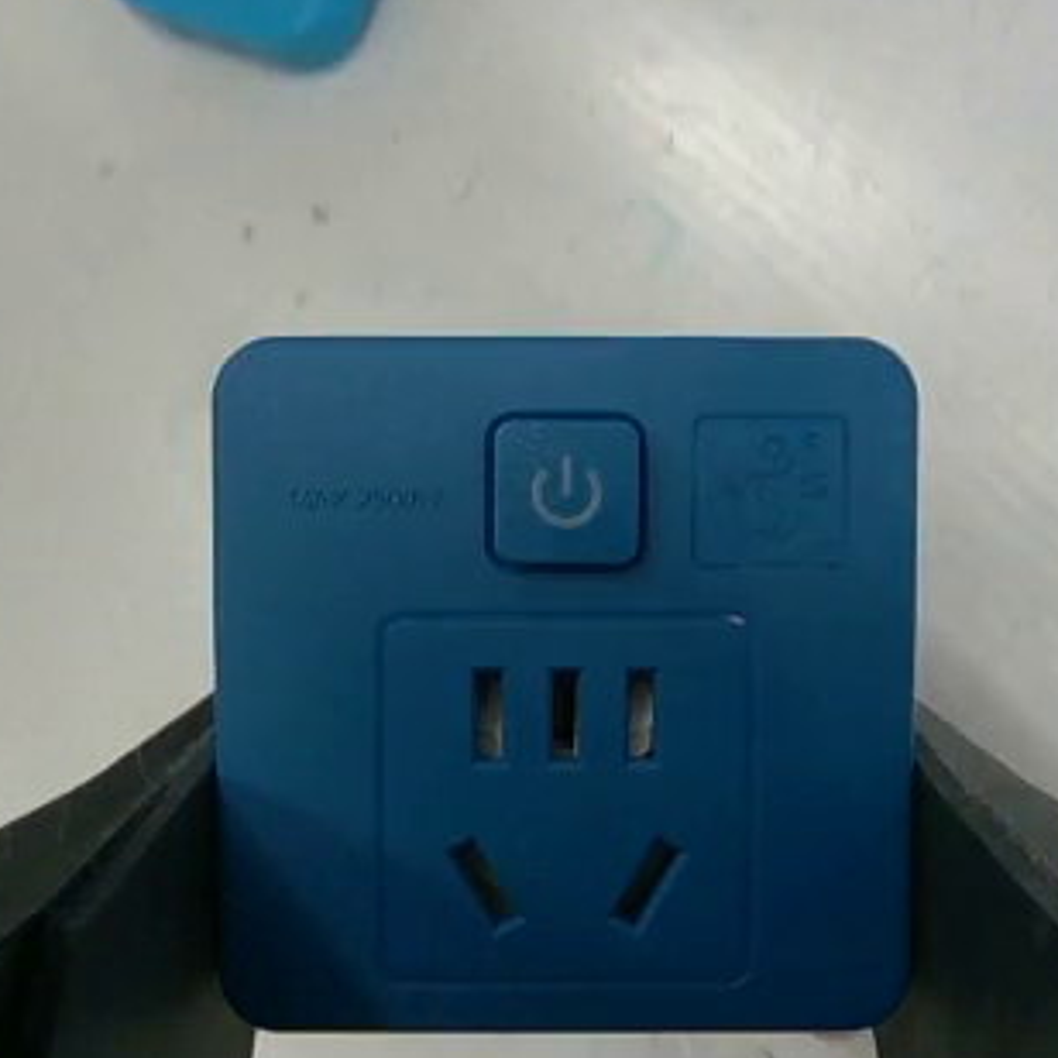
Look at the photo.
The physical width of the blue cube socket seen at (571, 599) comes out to 5.6 cm.
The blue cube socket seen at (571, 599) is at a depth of 10.9 cm.
